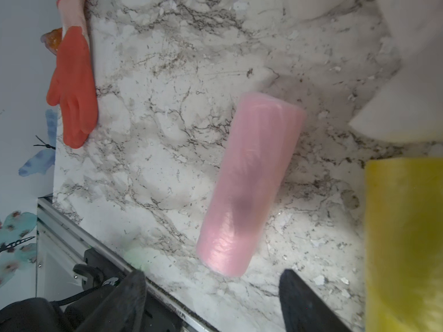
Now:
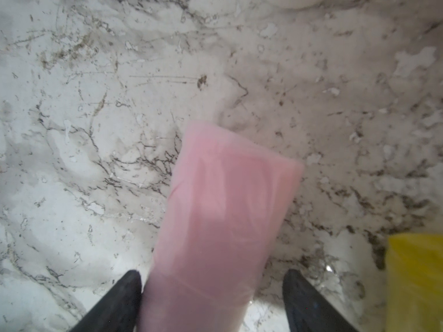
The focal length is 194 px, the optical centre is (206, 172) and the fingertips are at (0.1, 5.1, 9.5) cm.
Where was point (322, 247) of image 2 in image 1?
[328, 173]
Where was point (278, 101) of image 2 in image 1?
[299, 79]
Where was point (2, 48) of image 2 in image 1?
[130, 67]
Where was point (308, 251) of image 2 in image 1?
[318, 177]
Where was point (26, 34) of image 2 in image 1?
[144, 57]
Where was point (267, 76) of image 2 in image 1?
[292, 64]
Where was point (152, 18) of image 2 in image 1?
[219, 37]
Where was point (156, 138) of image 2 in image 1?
[220, 111]
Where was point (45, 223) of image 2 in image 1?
[151, 170]
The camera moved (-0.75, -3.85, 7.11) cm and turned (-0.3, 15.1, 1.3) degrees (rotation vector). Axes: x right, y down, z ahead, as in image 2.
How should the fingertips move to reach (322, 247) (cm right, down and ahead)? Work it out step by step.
In image 1: (328, 173)
Lens distortion: small
Without the rotation = (328, 173) rotated by (0.3, -15.1, -1.3) degrees = (266, 170)
Disparity in y = 170 − 247 = -77 px
Pixels from centre = 170 − 172 = -2 px
Depth = (focal length × move down − pixels from centre × move ahead) ÷ disparity = (194 × (-3.85) − (-2) × 7.11) ÷ (-77) = (-746.9 − (-14.22)) ÷ (-77) = -732.68 ÷ (-77) = 9.5 cm
Right of the camera ≈ 5.7 cm
Down from the camera ≈ 3.5 cm
Offset = (right, down, depth) − fingertips = (5.7, 3.5, 9.5) − (0.1, 5.1, 9.5) = (5.6, -1.6, 0.0) cm
Would the fingertips close on that exact spot? no
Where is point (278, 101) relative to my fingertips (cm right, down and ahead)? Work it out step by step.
In image 1: (299, 79)
Lens distortion: small
Without the rotation = (299, 79) rotated by (0.3, -15.1, -1.3) degrees = (240, 84)
Disparity in x = 240 − 278 = -38 px
Pixels from centre = 240 − 206 = 34 px
Depth = (focal length × move right − pixels from centre × move ahead) ÷ disparity = (194 × (-0.75) − 34 × 7.11) ÷ (-38) = (-145.5 − 241.74) ÷ (-38) = -387.24 ÷ (-38) = 10.2 cm
Right of the camera ≈ 3.8 cm
Down from the camera ≈ -3.5 cm
Offset = (right, down, depth) − fingertips = (3.8, -3.5, 10.2) − (0.1, 5.1, 9.5) = (3.7, -8.6, 0.7) cm
Would the fingertips close on that exact spot? no
